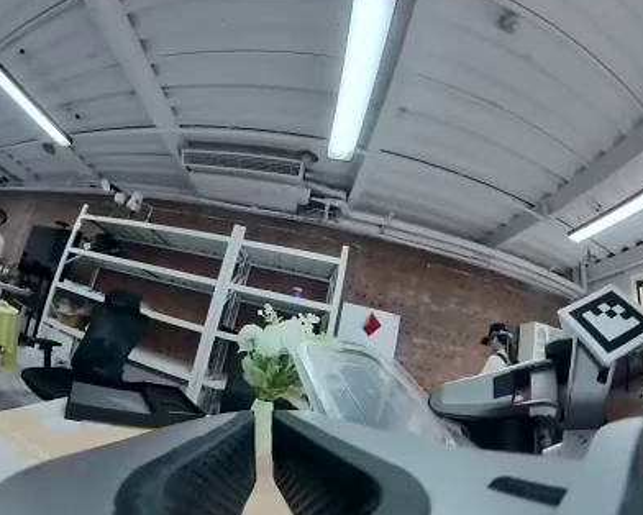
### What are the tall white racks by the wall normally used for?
Storing things on shelves

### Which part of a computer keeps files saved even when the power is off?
The storage drive, such as an SSD or hard disk

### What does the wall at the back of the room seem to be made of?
Brick

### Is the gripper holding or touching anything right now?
It seems to have a pale, stick-like object between its dark textured fingers.

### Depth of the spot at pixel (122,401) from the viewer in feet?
around 1.3ft

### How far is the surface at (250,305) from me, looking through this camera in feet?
around 8.4ft

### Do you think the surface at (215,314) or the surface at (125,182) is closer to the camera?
the surface at (215,314)

